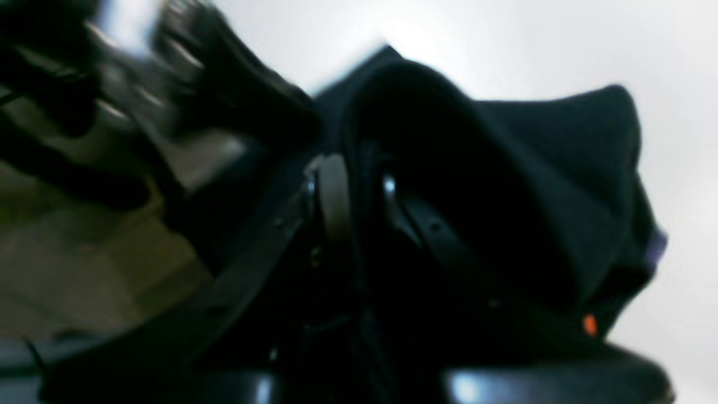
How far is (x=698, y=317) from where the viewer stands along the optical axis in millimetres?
202

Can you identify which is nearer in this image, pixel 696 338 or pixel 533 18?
pixel 696 338

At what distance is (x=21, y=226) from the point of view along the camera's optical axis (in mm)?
974

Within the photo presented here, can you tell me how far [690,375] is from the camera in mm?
193

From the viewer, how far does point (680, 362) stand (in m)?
0.195

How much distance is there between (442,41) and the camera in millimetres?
255

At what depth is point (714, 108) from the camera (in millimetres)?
245

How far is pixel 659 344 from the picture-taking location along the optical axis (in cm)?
19.8

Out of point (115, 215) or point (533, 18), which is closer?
point (533, 18)

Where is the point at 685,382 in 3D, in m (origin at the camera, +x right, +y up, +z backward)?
(0.209, -0.116, -0.192)

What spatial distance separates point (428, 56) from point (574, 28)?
0.132m

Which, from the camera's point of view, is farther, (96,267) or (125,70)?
(96,267)

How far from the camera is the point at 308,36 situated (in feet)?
0.833

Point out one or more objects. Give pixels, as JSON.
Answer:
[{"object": "T-shirt", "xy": [533, 169]}]

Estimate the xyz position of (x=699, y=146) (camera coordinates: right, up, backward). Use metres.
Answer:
(0.266, 0.044, -0.236)

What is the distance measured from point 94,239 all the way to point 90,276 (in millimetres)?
115

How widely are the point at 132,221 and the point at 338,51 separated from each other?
1.042 metres

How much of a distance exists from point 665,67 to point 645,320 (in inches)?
8.26
